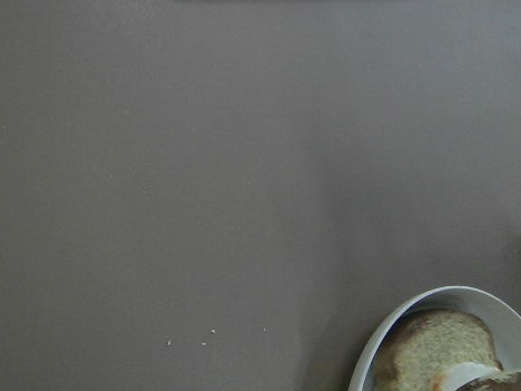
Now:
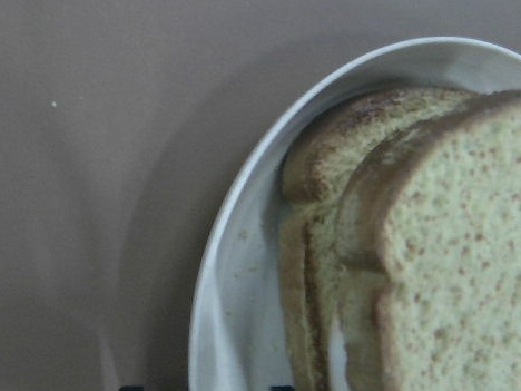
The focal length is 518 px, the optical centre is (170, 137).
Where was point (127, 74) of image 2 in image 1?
[296, 311]
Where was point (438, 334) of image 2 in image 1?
out of view
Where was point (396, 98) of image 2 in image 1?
[428, 321]
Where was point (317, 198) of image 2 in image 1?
[396, 379]
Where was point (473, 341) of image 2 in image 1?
out of view
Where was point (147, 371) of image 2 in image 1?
out of view
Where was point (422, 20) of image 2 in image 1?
[430, 266]
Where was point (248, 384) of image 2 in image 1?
out of view
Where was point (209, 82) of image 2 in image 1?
[333, 312]
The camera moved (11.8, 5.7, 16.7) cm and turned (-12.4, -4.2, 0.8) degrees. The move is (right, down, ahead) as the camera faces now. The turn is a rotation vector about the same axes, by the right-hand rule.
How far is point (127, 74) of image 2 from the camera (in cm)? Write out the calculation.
Match in image 1: (296, 311)
Lens distortion: small
Without the rotation = (296, 311) rotated by (12.4, 4.2, -0.8) degrees = (332, 193)
Shift in x = 332 - 127 = 205 px
Pixels from centre = 332 - 170 = 162 px
Depth = (focal length * move right - pixels from centre * move ahead) / shift = (518 * 11.8 - 162 * 16.7) / 205 = (6112.4 - 2705.4) / 205 = 3407 / 205 = 16.6 cm
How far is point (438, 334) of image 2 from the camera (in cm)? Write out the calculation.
Match in image 1: out of view, so can't triangulate
Depth: about 13.2 cm
